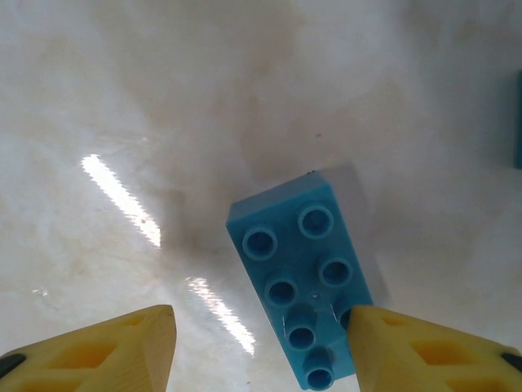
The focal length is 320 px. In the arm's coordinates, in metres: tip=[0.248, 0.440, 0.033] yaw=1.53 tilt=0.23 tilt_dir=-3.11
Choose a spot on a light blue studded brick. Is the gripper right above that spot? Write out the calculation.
Light blue studded brick: at (287, 230)
Where the gripper would land: (263, 315)
Gap right in the picture ≈ 0.007 m
Gap up in the picture ≈ 0.026 m
Picture right, in the arm's axes = (cos(yaw), sin(yaw)) = (cos(1.53), sin(1.53)) = (0.041, 0.999)
Picture up, in the arm's axes = (-sin(yaw), cos(yaw)) = (-0.999, 0.041)
Move = gap right × picture right + gap up × picture up = 0.007 × (0.041, 0.999) + 0.026 × (-0.999, 0.041) = (-0.026, 0.008) m
Target = tip + move = (0.248, 0.440) + (-0.026, 0.008) = (0.222, 0.448) m
Length of the move = √((-0.026)² + 0.008²) = 0.027 m
Lined up (within 0.02 m)? 0.027 ≥ 0.02, so no
